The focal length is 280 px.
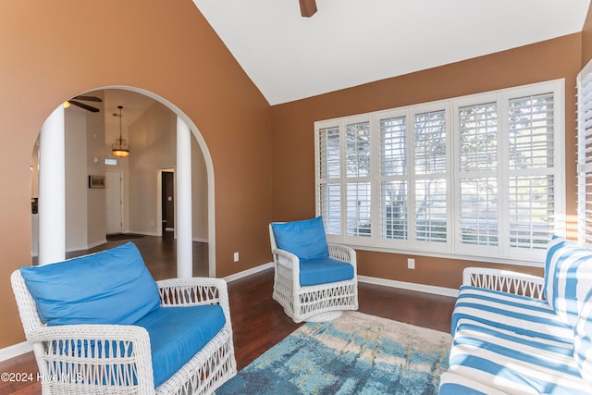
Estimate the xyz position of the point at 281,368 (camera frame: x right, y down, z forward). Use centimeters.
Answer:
(-10, 115, 186)

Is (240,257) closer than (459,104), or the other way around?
(459,104)

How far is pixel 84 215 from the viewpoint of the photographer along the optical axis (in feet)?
19.6

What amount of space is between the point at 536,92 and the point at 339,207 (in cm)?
238

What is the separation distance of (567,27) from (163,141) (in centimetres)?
814

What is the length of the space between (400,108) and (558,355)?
2.75 metres

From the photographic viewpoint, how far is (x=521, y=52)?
2754mm

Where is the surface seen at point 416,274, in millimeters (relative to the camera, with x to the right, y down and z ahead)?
(1449, 922, 3318)

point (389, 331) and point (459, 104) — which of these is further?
point (459, 104)

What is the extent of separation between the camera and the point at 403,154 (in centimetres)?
335

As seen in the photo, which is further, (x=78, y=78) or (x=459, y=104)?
(x=459, y=104)

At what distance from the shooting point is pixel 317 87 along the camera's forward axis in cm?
397

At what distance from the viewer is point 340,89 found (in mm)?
3875

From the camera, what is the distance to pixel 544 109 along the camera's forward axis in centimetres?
262

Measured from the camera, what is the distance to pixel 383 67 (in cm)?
339

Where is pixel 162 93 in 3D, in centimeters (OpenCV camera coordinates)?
(-145, -112, 300)

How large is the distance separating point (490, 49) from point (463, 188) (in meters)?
1.45

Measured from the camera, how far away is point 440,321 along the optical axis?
8.25 feet

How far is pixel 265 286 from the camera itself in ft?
11.7

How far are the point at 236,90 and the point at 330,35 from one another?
1485 millimetres

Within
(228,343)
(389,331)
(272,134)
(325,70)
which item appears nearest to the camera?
(228,343)

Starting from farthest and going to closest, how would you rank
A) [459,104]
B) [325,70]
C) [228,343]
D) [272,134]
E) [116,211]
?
[116,211], [272,134], [325,70], [459,104], [228,343]

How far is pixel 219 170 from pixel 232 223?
2.46 ft
